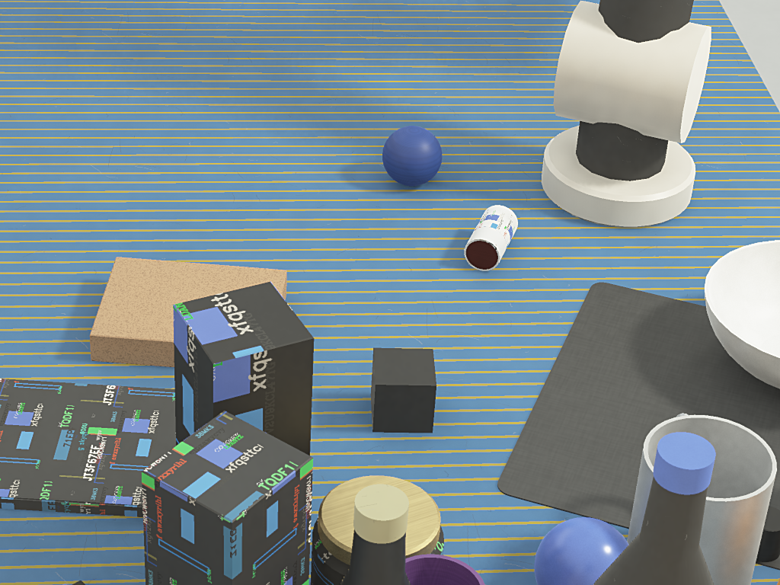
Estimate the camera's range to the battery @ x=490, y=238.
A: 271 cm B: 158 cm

B: 158 cm

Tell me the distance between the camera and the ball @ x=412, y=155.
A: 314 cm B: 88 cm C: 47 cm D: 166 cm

D: 166 cm

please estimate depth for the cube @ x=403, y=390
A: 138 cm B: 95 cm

A: 138 cm

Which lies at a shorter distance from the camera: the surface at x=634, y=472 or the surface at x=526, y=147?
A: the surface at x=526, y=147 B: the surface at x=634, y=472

B: the surface at x=634, y=472

